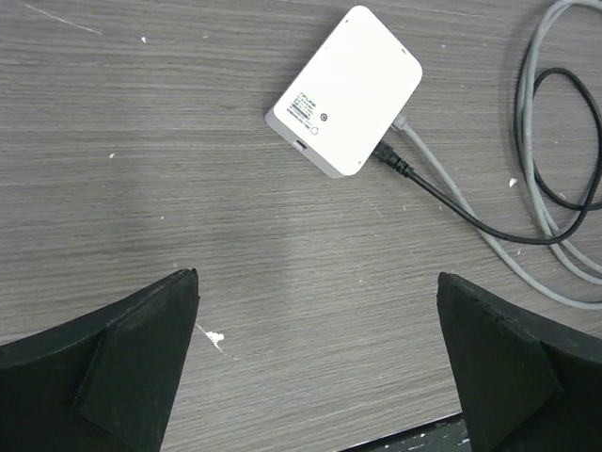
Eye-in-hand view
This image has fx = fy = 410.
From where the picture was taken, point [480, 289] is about 11.5 centimetres away.
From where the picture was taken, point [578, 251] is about 36.6 centimetres away.
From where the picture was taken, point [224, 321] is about 26.5 centimetres away.
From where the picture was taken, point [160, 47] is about 25.2 centimetres away.
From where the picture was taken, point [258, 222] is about 27.3 centimetres away.
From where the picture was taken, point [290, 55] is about 27.9 centimetres away.
